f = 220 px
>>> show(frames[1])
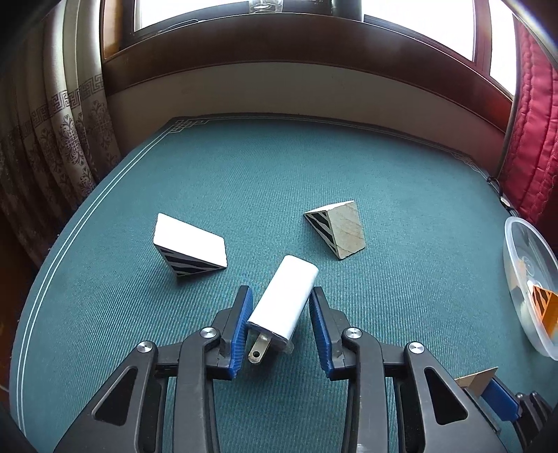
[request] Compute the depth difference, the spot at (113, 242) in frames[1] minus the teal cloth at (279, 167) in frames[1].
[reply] -8.4 cm
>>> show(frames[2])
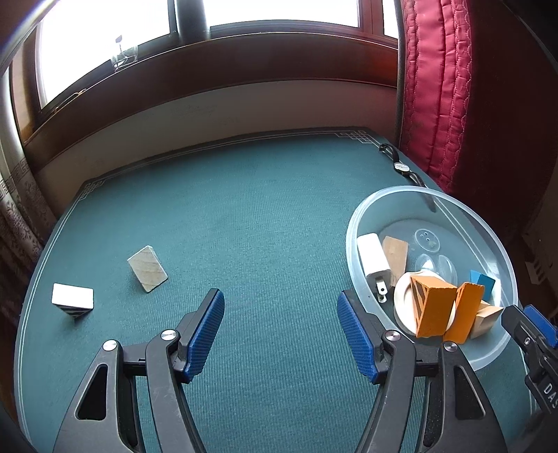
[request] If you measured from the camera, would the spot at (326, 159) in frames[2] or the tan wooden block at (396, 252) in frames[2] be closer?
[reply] the tan wooden block at (396, 252) in frames[2]
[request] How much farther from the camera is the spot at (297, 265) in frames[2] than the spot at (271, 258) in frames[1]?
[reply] 4.6 cm
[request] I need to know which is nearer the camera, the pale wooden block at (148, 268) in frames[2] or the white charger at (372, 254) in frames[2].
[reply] the white charger
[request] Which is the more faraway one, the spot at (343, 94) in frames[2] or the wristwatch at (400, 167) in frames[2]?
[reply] the spot at (343, 94) in frames[2]
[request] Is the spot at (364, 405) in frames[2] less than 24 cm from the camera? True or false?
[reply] true
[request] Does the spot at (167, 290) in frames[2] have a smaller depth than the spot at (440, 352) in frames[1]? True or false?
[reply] false
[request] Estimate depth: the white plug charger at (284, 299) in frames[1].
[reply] 9.7 cm
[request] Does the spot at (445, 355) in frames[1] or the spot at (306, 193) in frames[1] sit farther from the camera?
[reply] the spot at (306, 193) in frames[1]
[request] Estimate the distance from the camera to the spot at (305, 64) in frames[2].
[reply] 33.7 cm
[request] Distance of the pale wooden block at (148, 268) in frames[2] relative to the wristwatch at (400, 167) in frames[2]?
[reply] 40.7 cm
